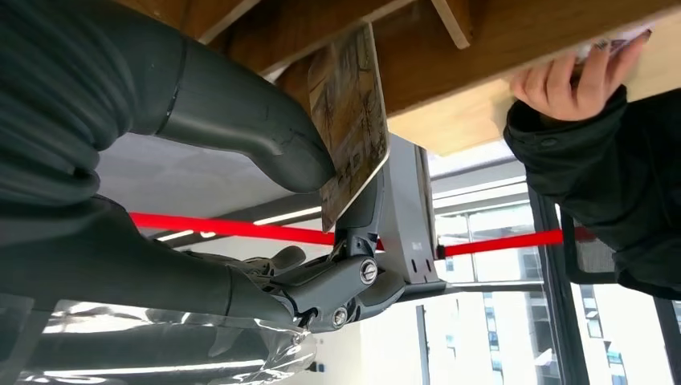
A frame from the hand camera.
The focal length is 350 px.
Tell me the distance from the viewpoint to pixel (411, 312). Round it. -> approx. 394 cm
